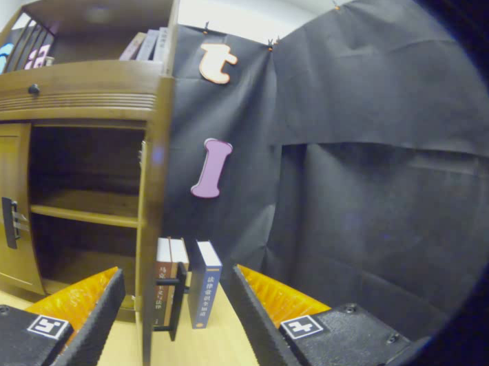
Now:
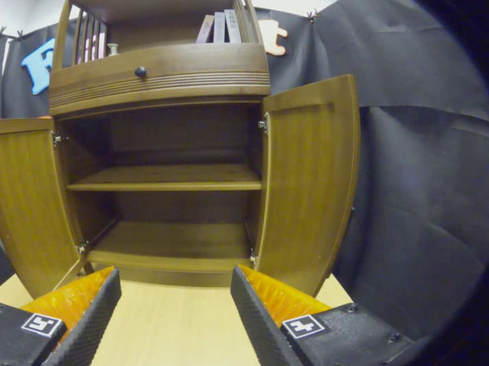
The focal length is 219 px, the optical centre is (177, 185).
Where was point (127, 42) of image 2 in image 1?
[64, 57]
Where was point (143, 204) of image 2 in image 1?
[48, 224]
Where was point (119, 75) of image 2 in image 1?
[19, 90]
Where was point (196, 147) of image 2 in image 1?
[104, 172]
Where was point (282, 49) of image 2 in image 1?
[226, 77]
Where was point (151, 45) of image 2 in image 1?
[86, 61]
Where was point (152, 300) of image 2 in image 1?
hidden
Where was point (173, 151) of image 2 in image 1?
[81, 174]
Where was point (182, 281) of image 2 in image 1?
hidden
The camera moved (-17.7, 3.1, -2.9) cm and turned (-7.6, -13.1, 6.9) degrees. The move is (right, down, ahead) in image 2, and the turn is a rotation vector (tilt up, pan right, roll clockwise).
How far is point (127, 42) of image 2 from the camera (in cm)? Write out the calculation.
Match in image 1: (64, 57)
Lens distortion: too large to triangulate
Depth by eye ≈ 74.7 cm
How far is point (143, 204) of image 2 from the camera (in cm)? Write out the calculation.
Match in image 1: (48, 224)
Lens distortion: too large to triangulate
Depth by eye ≈ 95.4 cm
